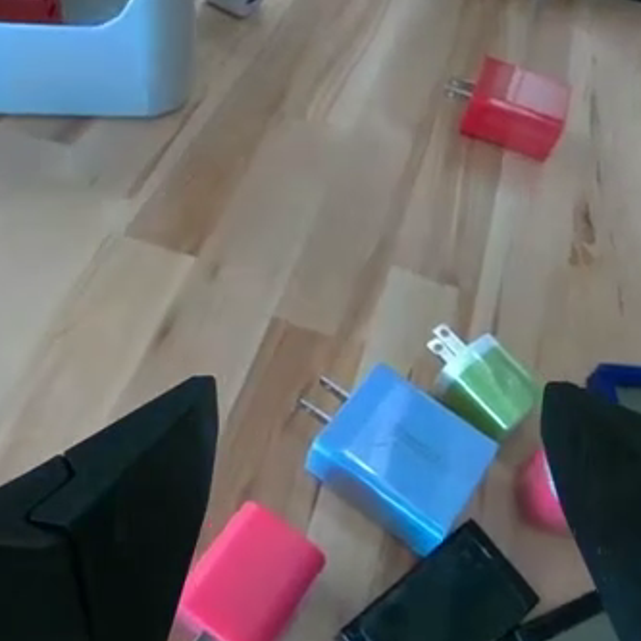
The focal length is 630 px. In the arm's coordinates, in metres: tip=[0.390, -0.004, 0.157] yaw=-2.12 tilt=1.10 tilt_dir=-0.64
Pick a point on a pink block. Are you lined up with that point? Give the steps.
Pink block: pixel (253, 564)
Where the gripper would land if lowered straight down: (299, 612)
Gap right in the picture ≈ -0.015 m
Gap up in the picture ≈ 0.011 m
Picture right, in the arm's axes = (cos(yaw), sin(yaw)) = (cos(-2.12), sin(-2.12)) = (-0.522, -0.853)
Picture up, in the arm's axes = (-sin(yaw), cos(yaw)) = (0.853, -0.522)
Move = gap right × picture right + gap up × picture up = -0.015 × (-0.522, -0.853) + 0.011 × (0.853, -0.522) = (0.017, 0.007) m
New position = tip + move = (0.390, -0.004) + (0.017, 0.007) = (0.407, 0.003) m
Length of the move = √(0.017² + 0.007²) = 0.018 m
Lined up (within 0.02 m)? 0.018 < 0.02, so yes
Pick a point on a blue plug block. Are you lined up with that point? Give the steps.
Blue plug block: pixel (405, 453)
Where the gripper would land if lowered straight down: (299, 612)
Gap right in the picture ≈ 0.037 m
Gap up in the picture ≈ 0.055 m
Picture right, in the arm's axes = (cos(yaw), sin(yaw)) = (cos(-2.12), sin(-2.12)) = (-0.522, -0.853)
Picture up, in the arm's axes = (-sin(yaw), cos(yaw)) = (0.853, -0.522)
Move = gap right × picture right + gap up × picture up = 0.037 × (-0.522, -0.853) + 0.055 × (0.853, -0.522) = (0.028, -0.060) m
New position = tip + move = (0.390, -0.004) + (0.028, -0.060) = (0.418, -0.064) m
Length of the move = √(0.028² + (-0.060)²) = 0.066 m
Lined up (within 0.02 m)? 0.066 ≥ 0.02, so no
